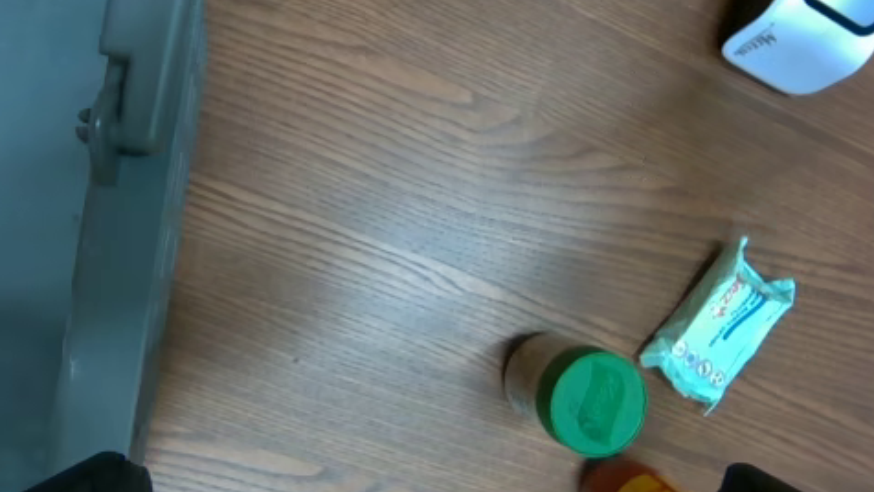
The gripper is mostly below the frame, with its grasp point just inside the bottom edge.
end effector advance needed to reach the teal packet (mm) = 307
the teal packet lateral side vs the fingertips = right
